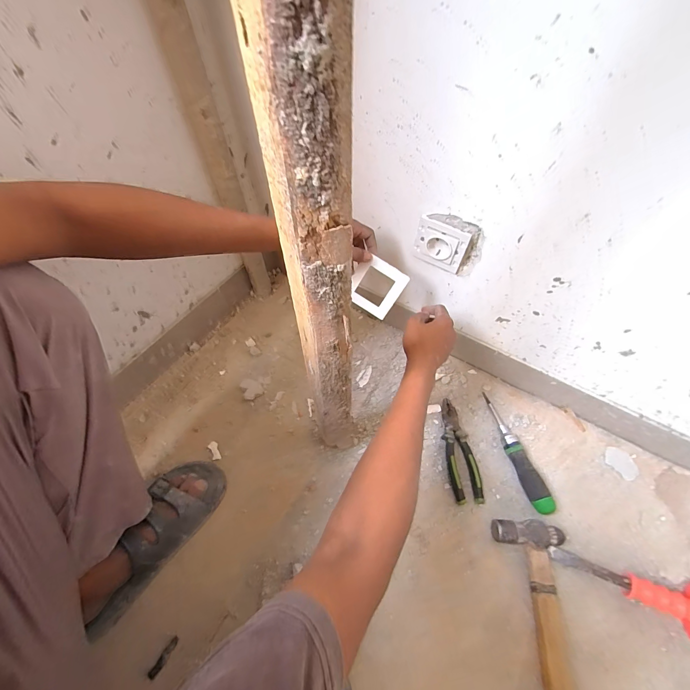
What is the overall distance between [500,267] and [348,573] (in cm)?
45.0

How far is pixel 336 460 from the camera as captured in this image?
59.2cm

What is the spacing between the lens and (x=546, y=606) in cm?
45.9

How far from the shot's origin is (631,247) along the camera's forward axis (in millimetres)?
370

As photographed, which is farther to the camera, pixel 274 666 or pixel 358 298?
pixel 358 298

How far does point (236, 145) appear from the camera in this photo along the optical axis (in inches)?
23.72

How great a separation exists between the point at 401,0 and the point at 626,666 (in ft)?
2.862

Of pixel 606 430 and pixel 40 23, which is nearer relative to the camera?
pixel 40 23

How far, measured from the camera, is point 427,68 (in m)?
0.356

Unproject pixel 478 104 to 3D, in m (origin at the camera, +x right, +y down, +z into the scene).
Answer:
(0.150, -0.270, 0.353)

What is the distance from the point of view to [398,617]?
0.472 meters

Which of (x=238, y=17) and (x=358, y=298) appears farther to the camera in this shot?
(x=358, y=298)

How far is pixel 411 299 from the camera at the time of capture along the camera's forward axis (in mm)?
652

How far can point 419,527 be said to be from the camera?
53.2cm

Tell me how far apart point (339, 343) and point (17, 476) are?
11.98 inches

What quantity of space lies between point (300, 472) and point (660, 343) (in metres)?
0.588

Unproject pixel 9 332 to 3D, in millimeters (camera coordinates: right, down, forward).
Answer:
(-260, -9, 244)

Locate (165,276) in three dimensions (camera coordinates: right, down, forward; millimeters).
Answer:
(-336, -128, 590)

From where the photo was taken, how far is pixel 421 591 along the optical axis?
0.484 m

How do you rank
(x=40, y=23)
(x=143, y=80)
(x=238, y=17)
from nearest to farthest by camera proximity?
(x=238, y=17)
(x=40, y=23)
(x=143, y=80)

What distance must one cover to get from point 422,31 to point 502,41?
3.37 inches

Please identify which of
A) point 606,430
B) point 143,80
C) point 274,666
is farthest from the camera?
point 606,430

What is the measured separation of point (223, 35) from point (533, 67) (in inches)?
16.99
